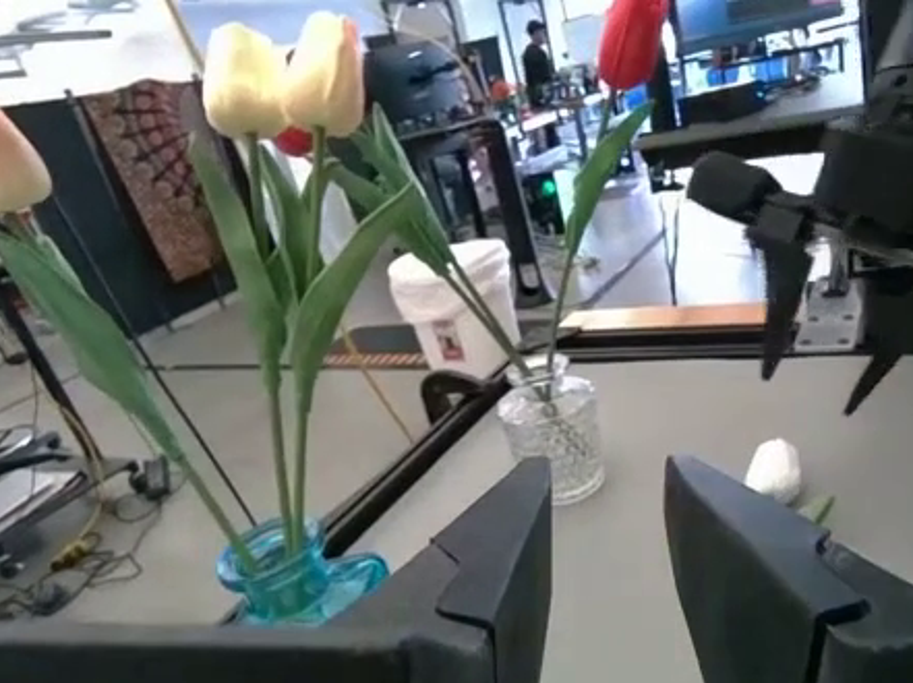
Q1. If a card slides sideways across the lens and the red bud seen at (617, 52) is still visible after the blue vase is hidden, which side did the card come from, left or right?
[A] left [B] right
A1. A

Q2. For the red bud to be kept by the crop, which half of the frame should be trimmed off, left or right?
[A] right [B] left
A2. B

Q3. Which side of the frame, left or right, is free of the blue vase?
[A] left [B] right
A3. B

